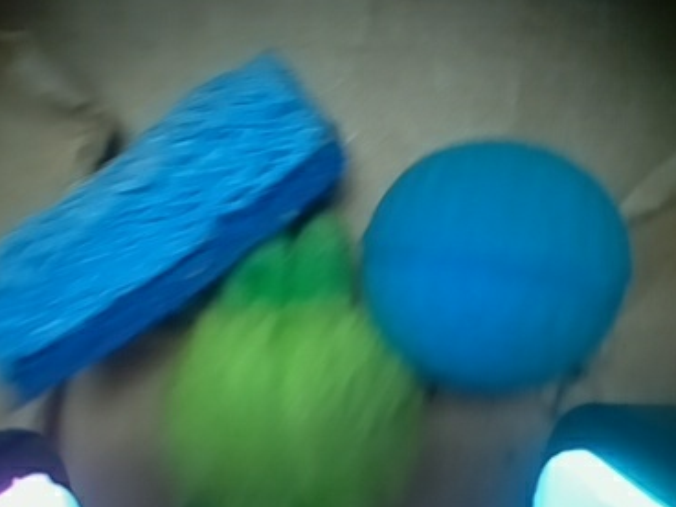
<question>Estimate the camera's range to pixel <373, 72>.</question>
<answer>approx. 4.6 inches</answer>
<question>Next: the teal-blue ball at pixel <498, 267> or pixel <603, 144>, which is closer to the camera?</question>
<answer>the teal-blue ball at pixel <498, 267></answer>
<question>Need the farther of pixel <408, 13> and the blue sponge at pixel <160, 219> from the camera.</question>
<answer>pixel <408, 13></answer>
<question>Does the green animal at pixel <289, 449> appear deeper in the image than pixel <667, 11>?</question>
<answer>no</answer>
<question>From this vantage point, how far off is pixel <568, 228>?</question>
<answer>approx. 3.4 inches</answer>
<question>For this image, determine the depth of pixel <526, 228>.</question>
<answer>approx. 3.4 inches</answer>
